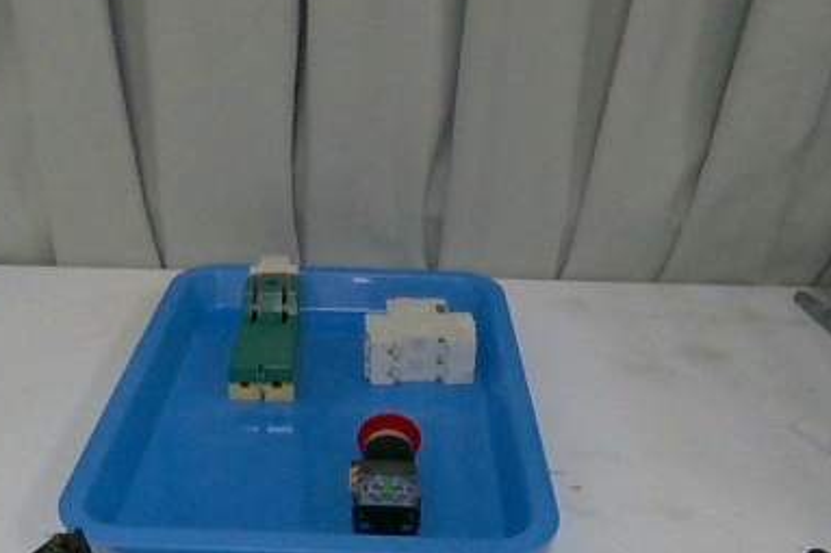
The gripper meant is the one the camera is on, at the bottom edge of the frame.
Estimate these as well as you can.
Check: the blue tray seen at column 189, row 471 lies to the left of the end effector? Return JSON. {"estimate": true}
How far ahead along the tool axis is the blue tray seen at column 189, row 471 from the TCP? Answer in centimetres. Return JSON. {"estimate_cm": 34.6}
